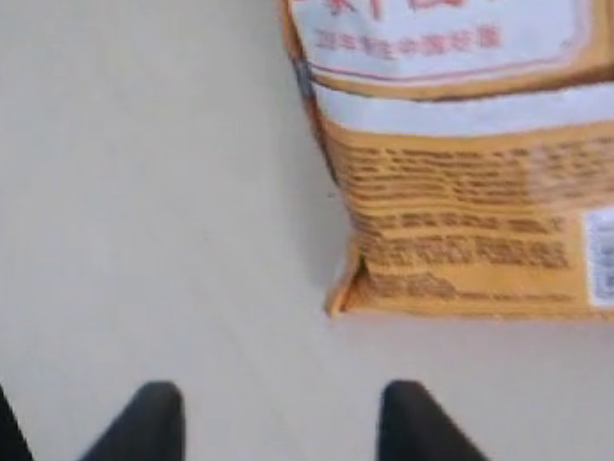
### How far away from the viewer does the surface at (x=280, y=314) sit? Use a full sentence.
The camera is separated from the surface at (x=280, y=314) by 27.5 cm.

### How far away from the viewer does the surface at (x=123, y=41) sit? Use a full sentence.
The camera is separated from the surface at (x=123, y=41) by 28.6 cm.

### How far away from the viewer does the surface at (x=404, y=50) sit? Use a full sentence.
The camera is separated from the surface at (x=404, y=50) by 18.4 cm.

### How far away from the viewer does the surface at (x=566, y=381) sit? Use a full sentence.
The camera is separated from the surface at (x=566, y=381) by 25.7 cm.

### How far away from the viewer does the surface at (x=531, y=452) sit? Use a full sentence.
The camera is separated from the surface at (x=531, y=452) by 25.9 cm.

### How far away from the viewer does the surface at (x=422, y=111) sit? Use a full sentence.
The camera is separated from the surface at (x=422, y=111) by 19.1 cm.

